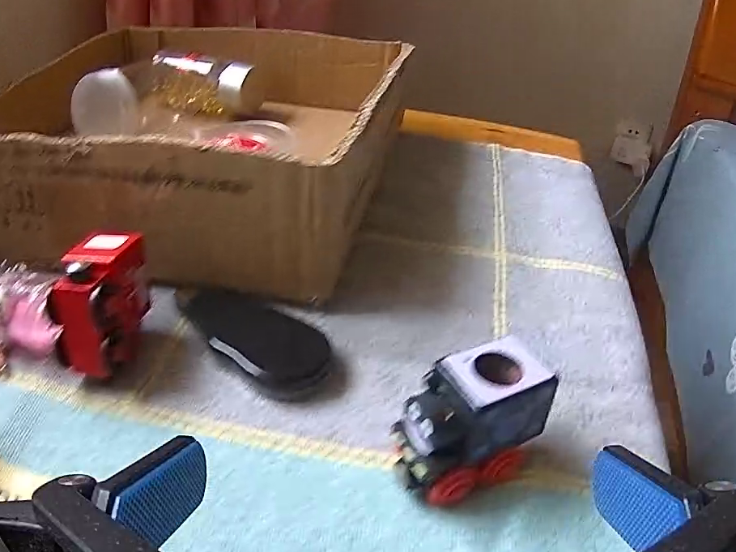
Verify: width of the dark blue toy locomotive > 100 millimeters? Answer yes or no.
No
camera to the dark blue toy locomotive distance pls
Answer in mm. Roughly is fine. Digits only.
186
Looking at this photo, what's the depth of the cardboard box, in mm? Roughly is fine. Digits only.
256
